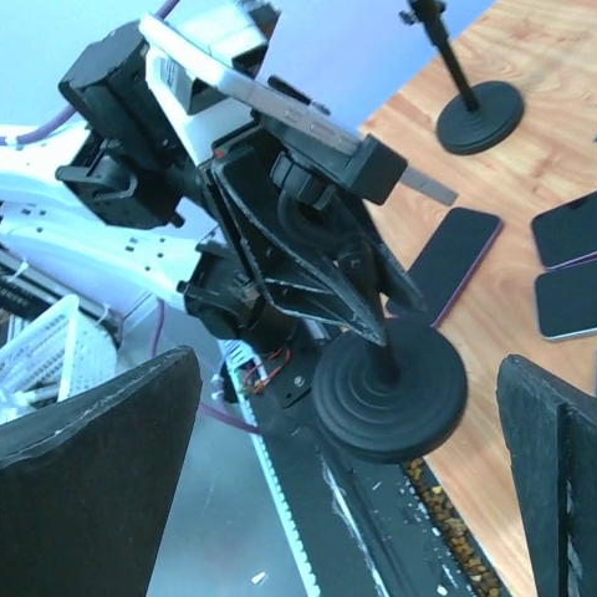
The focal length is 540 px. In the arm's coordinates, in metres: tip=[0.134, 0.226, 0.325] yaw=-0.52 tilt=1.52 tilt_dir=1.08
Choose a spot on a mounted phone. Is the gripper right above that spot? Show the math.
Mounted phone: at (455, 249)
Going straight down, the gripper lands at: (592, 554)
Error right in the image ≈ -0.070 m
Error up in the image ≈ 0.306 m
Image right, in the arm's axes = (cos(yaw), sin(yaw)) = (cos(-0.52), sin(-0.52)) = (0.868, -0.497)
Image up, in the arm's axes = (-sin(yaw), cos(yaw)) = (0.497, 0.868)
Move = error right * image right + error up * image up = -0.070 * (0.868, -0.497) + 0.306 * (0.497, 0.868) = (0.091, 0.300) m
Target = tip + move = (0.134, 0.226) + (0.091, 0.300) = (0.225, 0.526) m
Distance to move = sqrt(0.091^2 + 0.300^2) = 0.313 m
Lined up (within 0.02 m)? 0.313 >= 0.02, so no
